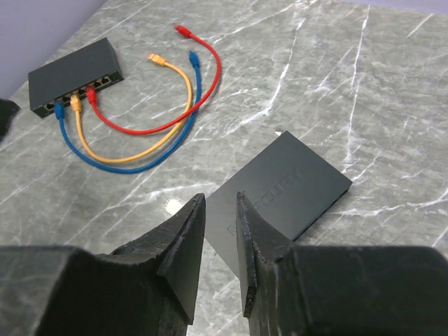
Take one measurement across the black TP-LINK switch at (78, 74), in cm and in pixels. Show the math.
Actual size ~ 16.3 cm
Opposite edges: (29, 98), (115, 57)
Apparent size = sqrt((115 - 29)**2 + (98 - 57)**2) = 95 px
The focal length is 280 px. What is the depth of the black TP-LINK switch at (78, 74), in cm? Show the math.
Distance from the camera = focal length * actual size / apparent size = 280 * 16.3 / 95 = 48.0 cm
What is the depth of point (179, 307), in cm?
9.1
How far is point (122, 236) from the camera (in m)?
0.344
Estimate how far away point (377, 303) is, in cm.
3.0
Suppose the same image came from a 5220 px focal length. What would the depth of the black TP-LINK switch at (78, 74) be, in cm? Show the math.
Distance from the camera = focal length * actual size / apparent size = 5220 * 16.3 / 95 = 895.6 cm
